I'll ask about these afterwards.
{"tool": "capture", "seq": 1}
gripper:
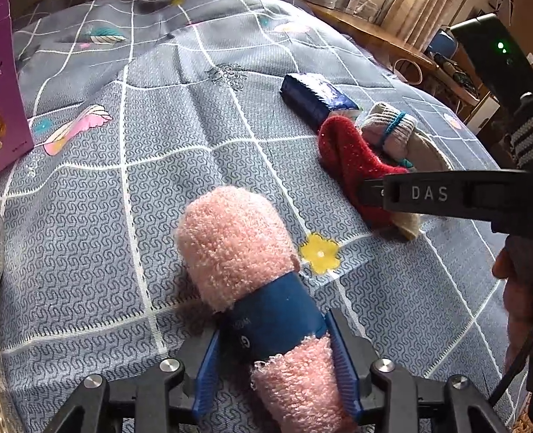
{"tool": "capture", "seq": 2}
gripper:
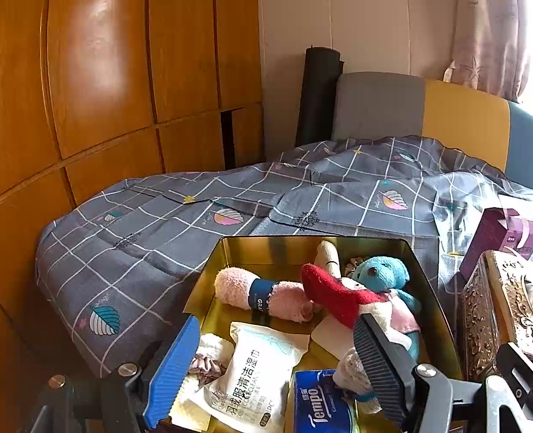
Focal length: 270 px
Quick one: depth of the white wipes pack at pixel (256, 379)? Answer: 19.3 centimetres.
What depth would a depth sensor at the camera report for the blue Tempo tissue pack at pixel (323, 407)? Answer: 16.9 centimetres.
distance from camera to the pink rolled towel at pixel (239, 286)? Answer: 30.7 centimetres.
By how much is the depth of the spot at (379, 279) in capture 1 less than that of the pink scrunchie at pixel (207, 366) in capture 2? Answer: 4.6 centimetres.
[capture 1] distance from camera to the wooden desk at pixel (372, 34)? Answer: 66.4 centimetres.
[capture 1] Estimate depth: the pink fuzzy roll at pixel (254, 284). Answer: 9.4 centimetres.
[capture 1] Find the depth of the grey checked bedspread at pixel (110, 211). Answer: 13.9 centimetres.
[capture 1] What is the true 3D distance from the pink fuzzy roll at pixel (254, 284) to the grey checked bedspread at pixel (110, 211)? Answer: 10.4 centimetres.
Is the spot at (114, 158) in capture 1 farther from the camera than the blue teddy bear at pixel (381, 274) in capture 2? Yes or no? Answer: No.
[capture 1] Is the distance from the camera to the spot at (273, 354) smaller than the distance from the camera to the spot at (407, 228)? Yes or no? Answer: Yes.
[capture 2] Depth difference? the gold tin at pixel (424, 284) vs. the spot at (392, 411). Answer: 21.2 centimetres.
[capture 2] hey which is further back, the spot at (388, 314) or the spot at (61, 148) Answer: The spot at (61, 148).
